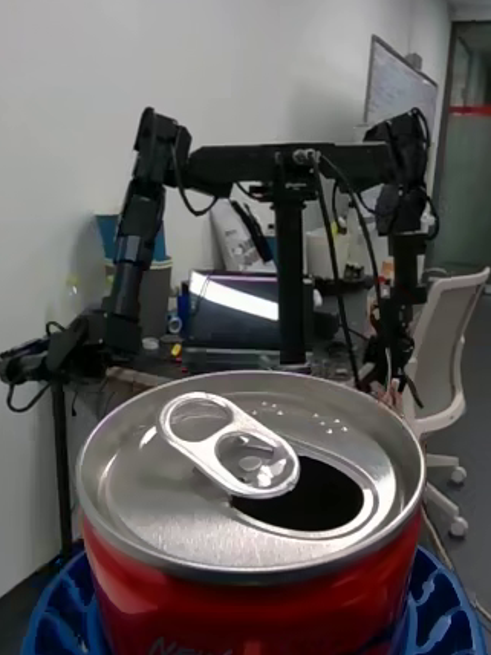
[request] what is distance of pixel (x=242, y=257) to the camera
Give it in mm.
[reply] about 2391 mm
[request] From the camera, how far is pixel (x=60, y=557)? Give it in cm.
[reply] about 185.7 cm
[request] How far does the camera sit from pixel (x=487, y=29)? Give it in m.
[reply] about 6.074 m
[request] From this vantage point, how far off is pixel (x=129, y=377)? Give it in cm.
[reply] about 154.4 cm
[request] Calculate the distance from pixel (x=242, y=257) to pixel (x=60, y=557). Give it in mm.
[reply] about 1264 mm
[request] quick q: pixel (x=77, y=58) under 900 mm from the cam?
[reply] no
